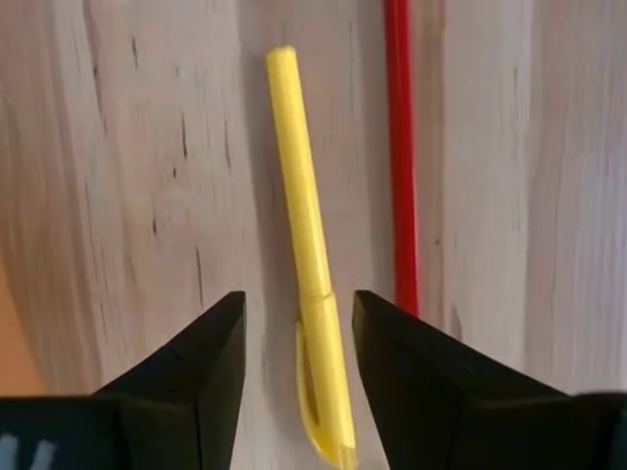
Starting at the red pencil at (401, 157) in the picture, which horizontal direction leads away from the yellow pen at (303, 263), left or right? Right
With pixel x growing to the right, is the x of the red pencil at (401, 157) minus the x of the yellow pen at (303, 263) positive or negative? Positive
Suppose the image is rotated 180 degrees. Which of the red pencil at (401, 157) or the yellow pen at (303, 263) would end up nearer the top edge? The yellow pen
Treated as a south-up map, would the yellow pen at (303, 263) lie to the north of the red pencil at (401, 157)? Yes
